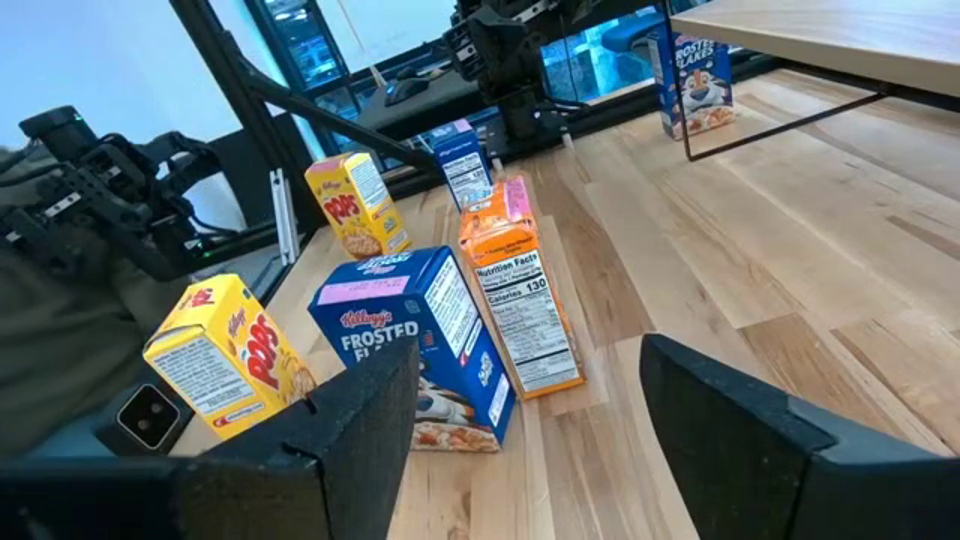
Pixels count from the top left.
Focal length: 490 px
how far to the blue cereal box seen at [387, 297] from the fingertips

14.0 centimeters.

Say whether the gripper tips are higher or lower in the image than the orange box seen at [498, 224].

Lower.

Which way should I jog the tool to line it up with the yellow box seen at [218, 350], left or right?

Left.

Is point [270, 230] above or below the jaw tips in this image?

Above.

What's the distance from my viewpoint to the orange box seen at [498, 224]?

26.2 centimeters.

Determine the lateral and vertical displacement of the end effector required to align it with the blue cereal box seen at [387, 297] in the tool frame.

Left 6.0 centimeters / down 4.0 centimeters.

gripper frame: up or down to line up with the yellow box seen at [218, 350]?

Down.

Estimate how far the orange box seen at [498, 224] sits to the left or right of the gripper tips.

Left 0.5 centimeters.

